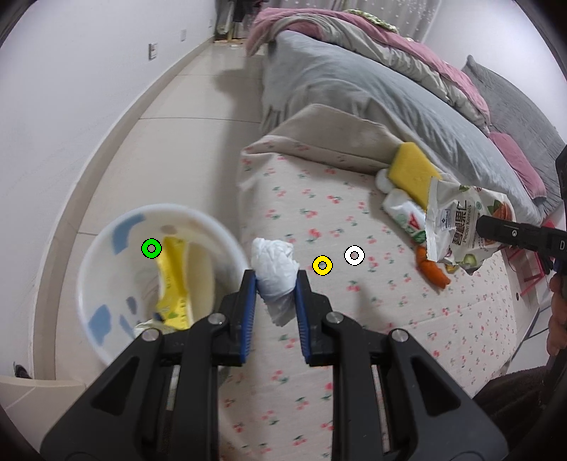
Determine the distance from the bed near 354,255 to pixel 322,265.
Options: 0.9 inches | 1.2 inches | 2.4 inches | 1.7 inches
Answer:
1.7 inches
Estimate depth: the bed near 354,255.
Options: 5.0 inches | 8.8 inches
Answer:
8.8 inches
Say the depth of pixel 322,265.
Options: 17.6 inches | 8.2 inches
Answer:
8.2 inches
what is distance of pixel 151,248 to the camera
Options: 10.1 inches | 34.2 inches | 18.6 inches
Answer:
10.1 inches
